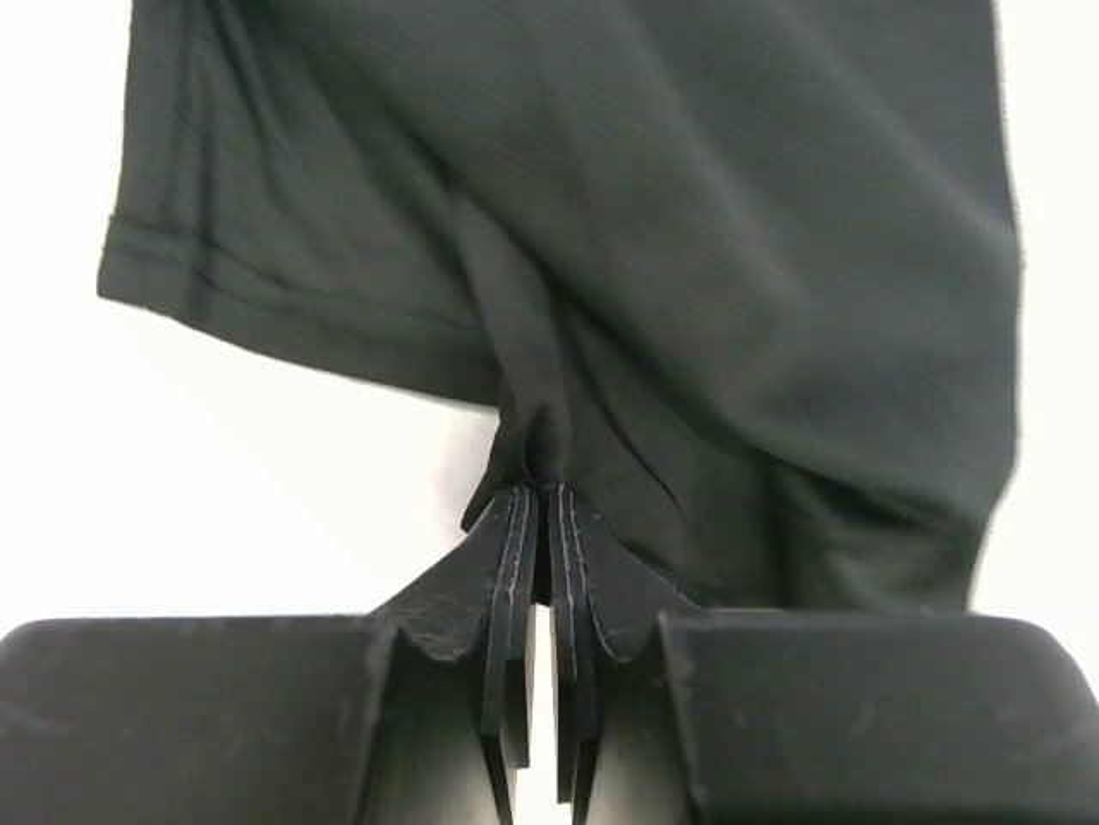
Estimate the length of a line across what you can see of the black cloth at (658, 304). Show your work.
Real size: about 19.3 cm
Opposite edges: (129, 304), (1017, 304)
Size in pixels = 1017 - 129 = 888 px
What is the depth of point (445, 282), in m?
0.149
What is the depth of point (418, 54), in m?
0.127
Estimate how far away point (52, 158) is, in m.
0.138
